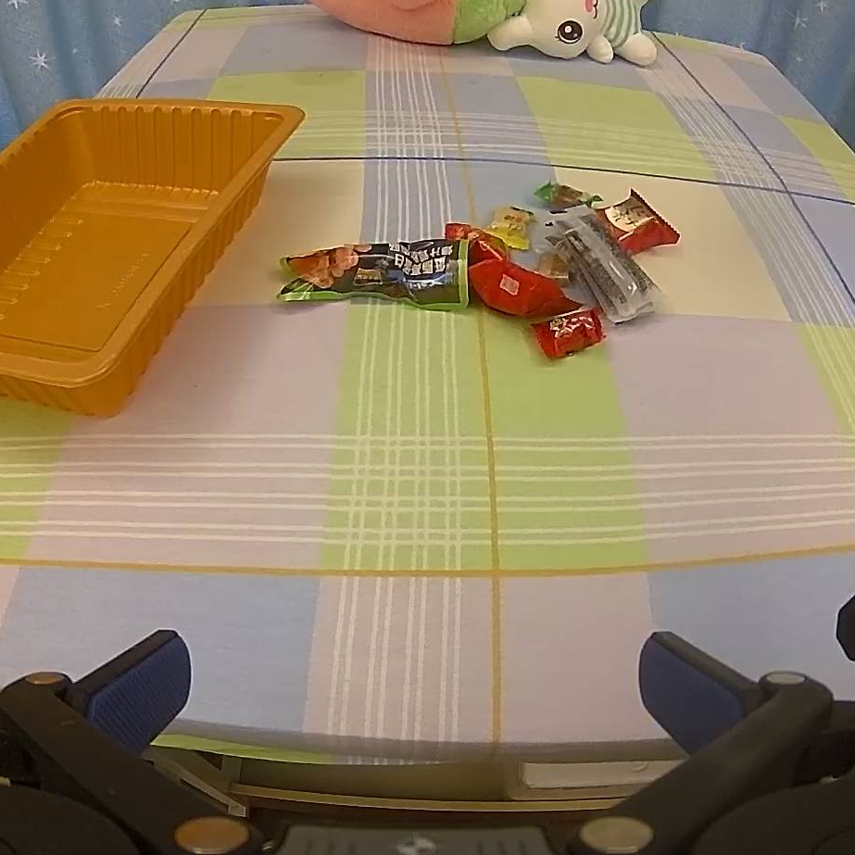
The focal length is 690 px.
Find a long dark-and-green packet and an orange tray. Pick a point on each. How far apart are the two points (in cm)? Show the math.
Long dark-and-green packet: at (424, 274), depth ≈ 38.7 cm
Orange tray: at (44, 286), depth ≈ 40.4 cm
Offset across the image ≈ 25.4 cm
Depth offset = 40.4 - 38.7 = 1.7 cm
Distance = sqrt(offset across the image^2 + depth offset^2) = sqrt(25.4^2 + 1.7^2) = 25.5 cm
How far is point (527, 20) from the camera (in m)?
0.601
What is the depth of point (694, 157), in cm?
52.9
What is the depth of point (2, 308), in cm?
39.1
